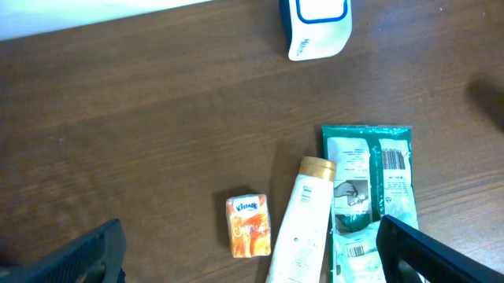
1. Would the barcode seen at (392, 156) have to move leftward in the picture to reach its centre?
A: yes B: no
A: yes
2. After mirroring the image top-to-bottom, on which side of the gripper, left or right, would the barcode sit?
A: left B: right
B: right
